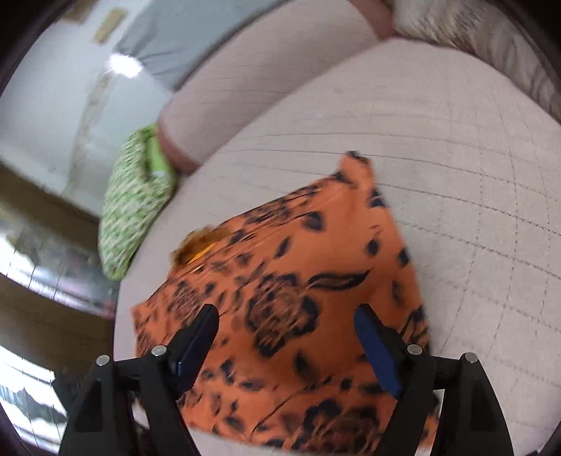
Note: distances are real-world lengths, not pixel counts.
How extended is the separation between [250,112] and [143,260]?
1.868 ft

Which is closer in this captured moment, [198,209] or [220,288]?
[220,288]

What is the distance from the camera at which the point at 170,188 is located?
1.878 ft

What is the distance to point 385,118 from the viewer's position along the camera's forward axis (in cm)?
22.2

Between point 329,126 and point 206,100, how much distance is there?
38.3 centimetres

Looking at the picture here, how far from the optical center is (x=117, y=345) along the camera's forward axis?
1.810ft

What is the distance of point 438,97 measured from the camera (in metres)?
0.17

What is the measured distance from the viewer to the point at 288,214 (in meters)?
0.23

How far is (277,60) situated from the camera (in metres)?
0.38

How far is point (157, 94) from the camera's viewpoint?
0.60 meters

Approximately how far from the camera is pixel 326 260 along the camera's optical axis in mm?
178

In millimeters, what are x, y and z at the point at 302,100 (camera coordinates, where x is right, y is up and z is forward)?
(38, 315, 392)

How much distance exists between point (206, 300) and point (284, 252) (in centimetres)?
11.8

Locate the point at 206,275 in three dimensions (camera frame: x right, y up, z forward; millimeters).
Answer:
(-101, -39, 262)

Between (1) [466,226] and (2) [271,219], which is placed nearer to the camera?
(1) [466,226]

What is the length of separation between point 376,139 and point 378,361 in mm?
235

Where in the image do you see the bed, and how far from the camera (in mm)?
[455, 140], 146 mm

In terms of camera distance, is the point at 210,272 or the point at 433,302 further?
the point at 210,272
